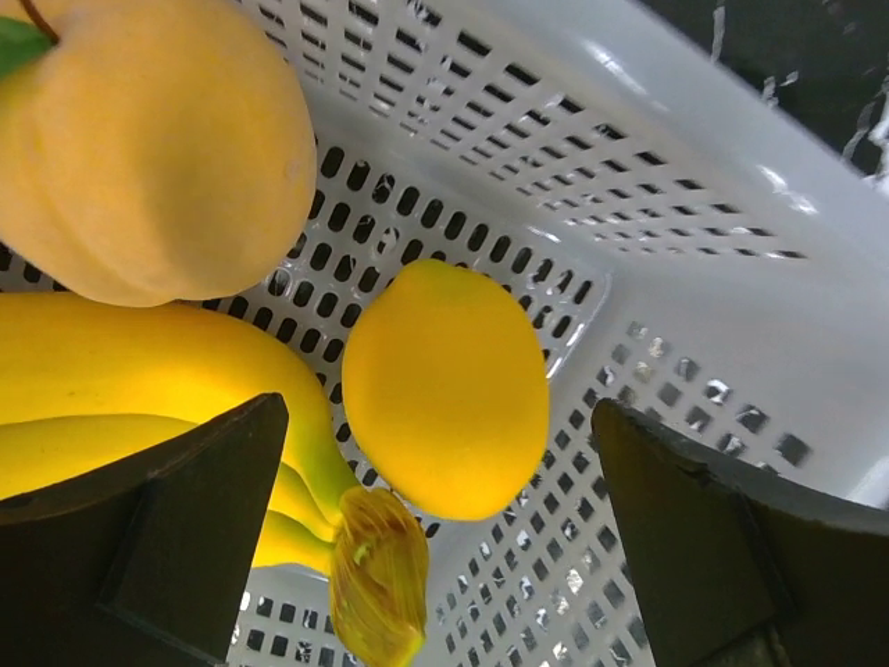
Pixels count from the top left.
Query: Which fits the blank to make this true, farther from or closer to: 'the bananas at [139, 374] is ___ the camera than the yellow-pink fruit at [153, 139]'?
Result: farther from
Query: Moving the yellow-pink fruit at [153, 139] and the bananas at [139, 374] only sideways so that one eclipses the other as seen from the camera, which does the eclipsing, the bananas at [139, 374] or the yellow-pink fruit at [153, 139]?
Result: the yellow-pink fruit
Query: If the centre marker had to be moved to sit on the yellow-pink fruit at [153, 139], should the marker go left or right?
Result: left
